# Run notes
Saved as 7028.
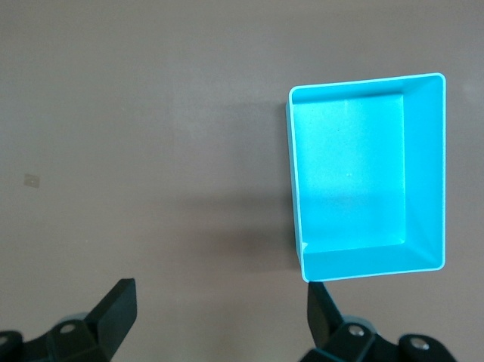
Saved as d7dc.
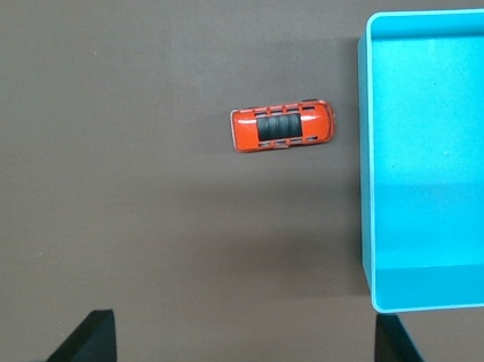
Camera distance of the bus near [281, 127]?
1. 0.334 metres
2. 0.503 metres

2.

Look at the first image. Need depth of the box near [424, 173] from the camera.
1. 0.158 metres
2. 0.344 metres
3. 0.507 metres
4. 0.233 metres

3.

